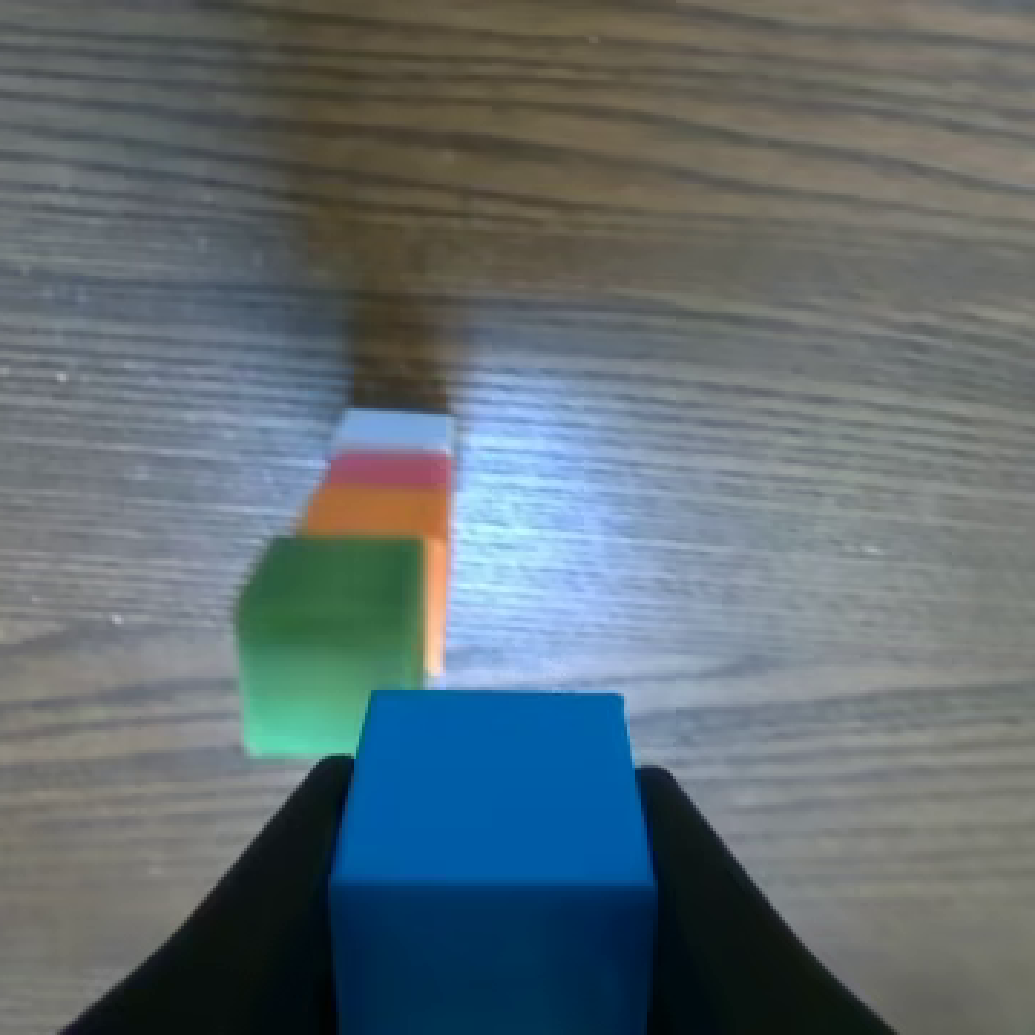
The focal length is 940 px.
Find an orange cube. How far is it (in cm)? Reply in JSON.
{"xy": [355, 507], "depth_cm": 17.5}
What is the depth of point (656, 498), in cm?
23.7
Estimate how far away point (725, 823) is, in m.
0.272
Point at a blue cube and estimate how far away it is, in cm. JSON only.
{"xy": [495, 886], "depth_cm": 7.5}
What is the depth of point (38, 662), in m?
0.253
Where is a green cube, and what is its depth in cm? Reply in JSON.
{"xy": [329, 608], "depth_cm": 14.2}
